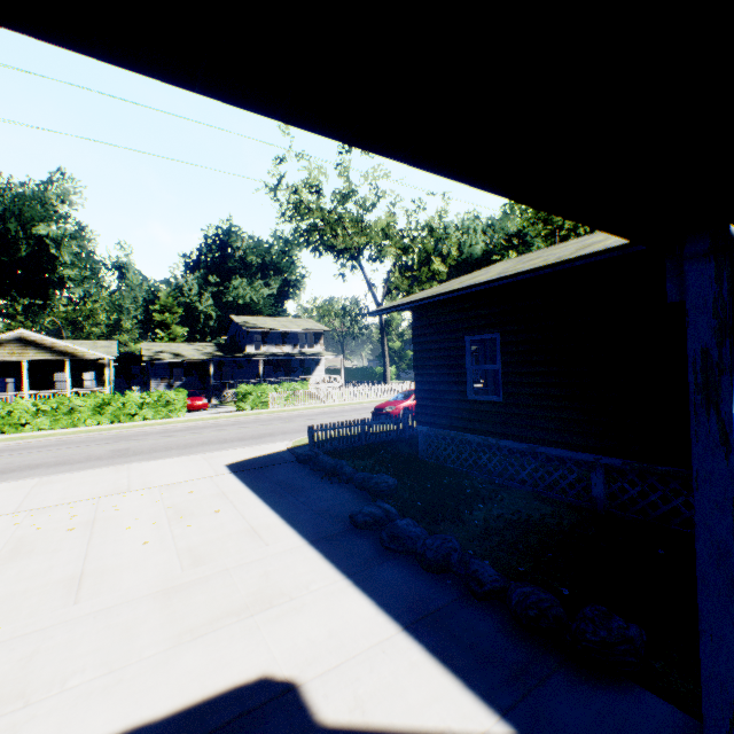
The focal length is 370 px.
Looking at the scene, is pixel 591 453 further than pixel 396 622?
Yes

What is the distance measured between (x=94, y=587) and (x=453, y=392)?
26.4 feet

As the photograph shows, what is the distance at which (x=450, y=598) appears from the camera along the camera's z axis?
14.8ft

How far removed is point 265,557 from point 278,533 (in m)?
0.82

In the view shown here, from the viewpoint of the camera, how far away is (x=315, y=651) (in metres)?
3.75

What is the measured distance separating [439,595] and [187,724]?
2.85 m

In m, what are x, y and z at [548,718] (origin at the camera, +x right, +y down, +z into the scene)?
(1.46, 2.83, 2.96)

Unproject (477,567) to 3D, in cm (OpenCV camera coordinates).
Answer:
(138, 250, 458)

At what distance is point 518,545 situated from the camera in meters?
5.76

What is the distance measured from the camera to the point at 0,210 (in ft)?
150

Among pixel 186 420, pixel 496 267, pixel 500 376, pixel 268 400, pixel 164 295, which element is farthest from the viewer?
pixel 164 295

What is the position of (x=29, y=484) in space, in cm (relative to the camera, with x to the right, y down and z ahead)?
(-927, 323, 1007)

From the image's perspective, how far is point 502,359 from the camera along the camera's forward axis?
8453mm

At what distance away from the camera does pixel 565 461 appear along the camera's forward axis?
292 inches

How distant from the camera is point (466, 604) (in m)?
4.38

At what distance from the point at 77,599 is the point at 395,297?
70.7 metres

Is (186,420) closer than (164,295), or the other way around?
(186,420)

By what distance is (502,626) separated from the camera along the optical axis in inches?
157

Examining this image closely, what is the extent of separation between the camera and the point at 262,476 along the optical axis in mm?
10086

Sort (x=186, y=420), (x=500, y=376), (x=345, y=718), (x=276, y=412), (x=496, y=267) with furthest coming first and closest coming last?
(x=276, y=412) → (x=186, y=420) → (x=496, y=267) → (x=500, y=376) → (x=345, y=718)

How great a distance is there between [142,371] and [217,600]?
199 ft

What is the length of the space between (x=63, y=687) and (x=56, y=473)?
10316mm

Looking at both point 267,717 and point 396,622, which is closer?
point 267,717
